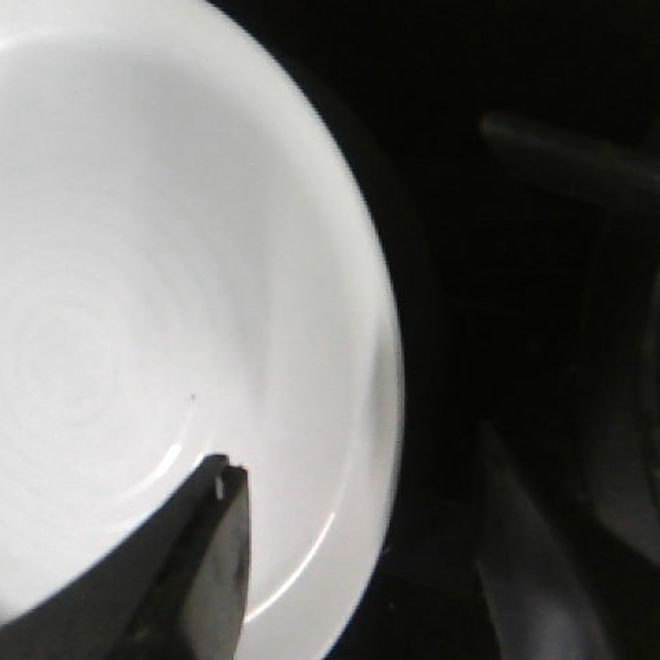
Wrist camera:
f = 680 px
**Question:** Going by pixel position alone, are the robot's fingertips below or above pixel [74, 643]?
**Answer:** The robot's fingertips appear above pixel [74, 643] in the image.

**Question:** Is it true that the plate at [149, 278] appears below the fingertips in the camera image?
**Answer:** No.

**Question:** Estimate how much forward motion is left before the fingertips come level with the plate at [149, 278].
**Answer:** About 59 millimeters along the axis.

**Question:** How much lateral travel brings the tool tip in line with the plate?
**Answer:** From here, 51 millimeters to the left.

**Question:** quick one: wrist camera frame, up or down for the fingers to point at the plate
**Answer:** I'd say up.

